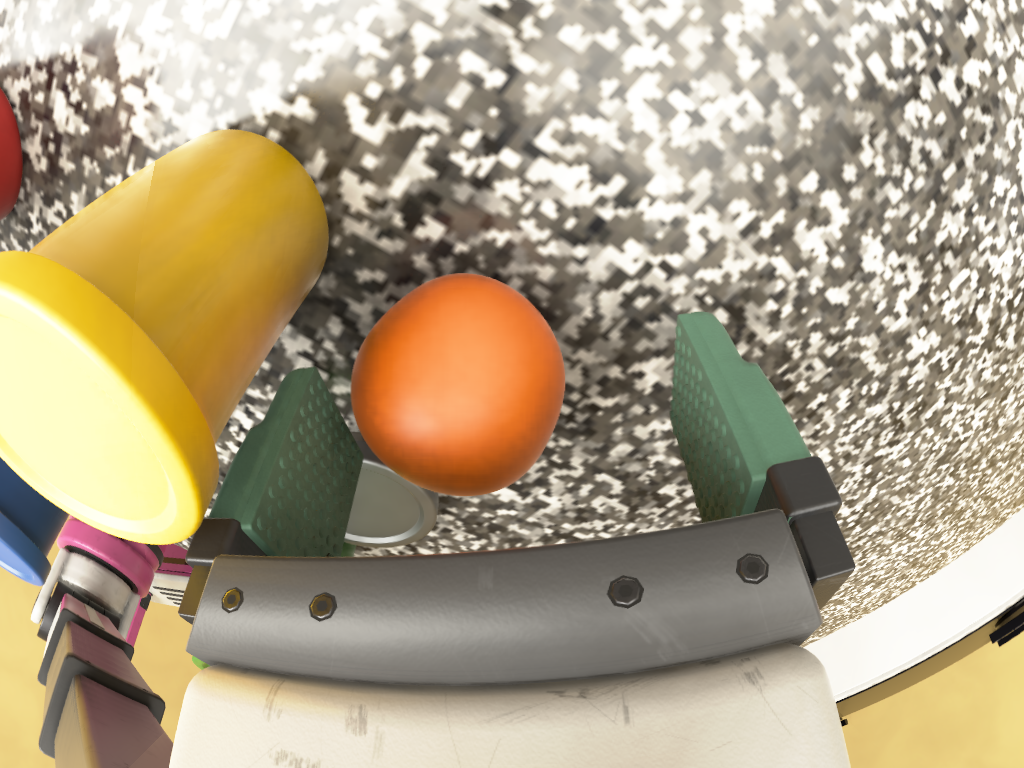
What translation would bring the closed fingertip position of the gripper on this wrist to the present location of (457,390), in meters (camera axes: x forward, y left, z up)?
(-0.032, 0.008, 0.001)

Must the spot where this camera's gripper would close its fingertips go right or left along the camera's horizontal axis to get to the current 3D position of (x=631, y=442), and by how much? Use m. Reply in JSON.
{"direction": "right", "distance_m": 0.049}

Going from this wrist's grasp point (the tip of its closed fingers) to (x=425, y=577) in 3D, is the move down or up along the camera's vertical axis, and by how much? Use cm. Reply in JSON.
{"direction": "down", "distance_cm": 2.5}

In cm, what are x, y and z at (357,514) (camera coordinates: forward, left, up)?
(18.9, 6.4, -5.4)

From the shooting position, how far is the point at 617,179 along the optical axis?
11.6cm

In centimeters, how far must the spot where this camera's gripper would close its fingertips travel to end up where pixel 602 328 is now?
4.0

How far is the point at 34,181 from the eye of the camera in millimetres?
99

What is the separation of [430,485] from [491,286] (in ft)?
0.161

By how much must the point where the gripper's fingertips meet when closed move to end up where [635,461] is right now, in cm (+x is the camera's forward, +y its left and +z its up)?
(5.8, -5.3, -2.8)

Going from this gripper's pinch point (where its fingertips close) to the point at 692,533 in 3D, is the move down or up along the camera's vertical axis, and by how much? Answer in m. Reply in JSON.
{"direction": "down", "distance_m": 0.018}

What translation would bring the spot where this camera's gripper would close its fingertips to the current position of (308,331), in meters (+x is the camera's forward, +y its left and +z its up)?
(0.015, 0.062, 0.020)

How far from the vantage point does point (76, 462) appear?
63 mm

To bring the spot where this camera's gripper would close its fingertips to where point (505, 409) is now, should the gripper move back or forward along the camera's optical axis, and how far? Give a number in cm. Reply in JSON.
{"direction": "back", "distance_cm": 2.8}

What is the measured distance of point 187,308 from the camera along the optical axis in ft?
0.218

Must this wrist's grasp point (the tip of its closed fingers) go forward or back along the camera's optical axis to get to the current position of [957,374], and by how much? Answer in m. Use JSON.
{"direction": "forward", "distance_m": 0.028}

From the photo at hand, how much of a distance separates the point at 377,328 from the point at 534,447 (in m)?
0.048

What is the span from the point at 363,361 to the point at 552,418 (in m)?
0.047

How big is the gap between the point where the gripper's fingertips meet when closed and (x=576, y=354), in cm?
3.4

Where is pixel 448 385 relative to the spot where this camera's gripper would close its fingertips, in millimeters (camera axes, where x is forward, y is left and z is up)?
(-32, 10, 2)

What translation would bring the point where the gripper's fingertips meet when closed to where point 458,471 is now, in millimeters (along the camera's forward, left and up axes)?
(-28, 9, -16)
